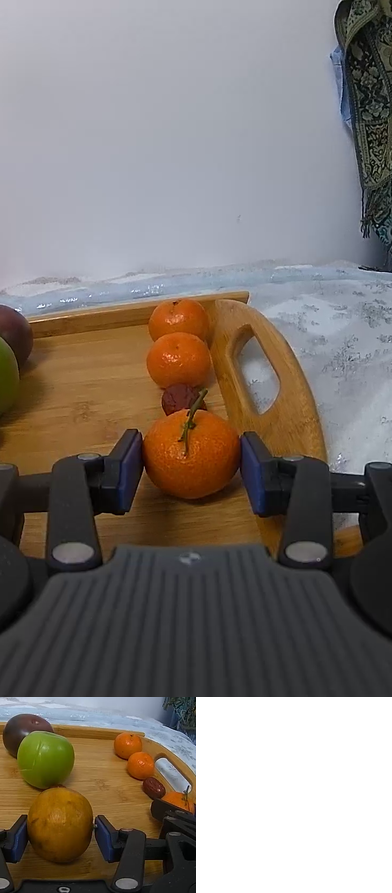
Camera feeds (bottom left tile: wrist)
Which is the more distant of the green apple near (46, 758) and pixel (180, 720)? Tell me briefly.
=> It would be pixel (180, 720).
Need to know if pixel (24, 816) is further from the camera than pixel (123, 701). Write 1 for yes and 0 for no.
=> 0
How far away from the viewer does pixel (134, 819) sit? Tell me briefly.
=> About 22.3 centimetres.
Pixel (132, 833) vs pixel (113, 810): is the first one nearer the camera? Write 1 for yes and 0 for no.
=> 1
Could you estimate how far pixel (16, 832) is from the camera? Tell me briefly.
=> Maybe 11.5 centimetres.
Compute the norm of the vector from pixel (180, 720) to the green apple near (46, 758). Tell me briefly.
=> Straight line: 56.7 centimetres.
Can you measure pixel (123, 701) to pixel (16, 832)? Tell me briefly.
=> About 70.6 centimetres, straight-line.
